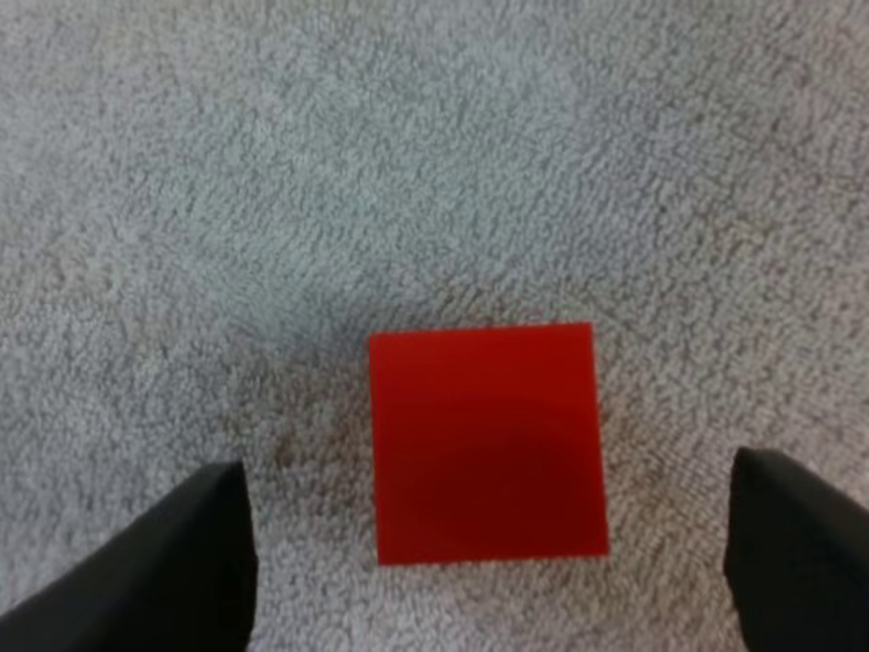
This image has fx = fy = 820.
<question>Would a 2 cm slot accommodate the small red cube at (488, 442) widthwise?</question>
<answer>No</answer>
